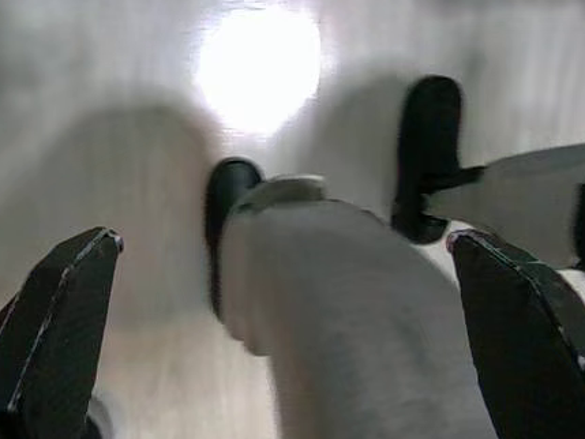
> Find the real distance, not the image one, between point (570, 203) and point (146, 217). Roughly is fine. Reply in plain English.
They're about 39cm apart.
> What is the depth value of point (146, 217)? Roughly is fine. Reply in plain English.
57cm.
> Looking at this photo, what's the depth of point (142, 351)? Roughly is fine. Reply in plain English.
It's roughly 61cm from the lens.
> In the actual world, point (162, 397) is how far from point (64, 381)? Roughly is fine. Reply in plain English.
That's roughly 59cm.
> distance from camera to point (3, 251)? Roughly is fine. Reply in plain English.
It's 54cm away.
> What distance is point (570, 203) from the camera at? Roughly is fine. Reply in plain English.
37cm or so.
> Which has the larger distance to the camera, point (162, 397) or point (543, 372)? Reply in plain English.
Point (162, 397) is deeper.
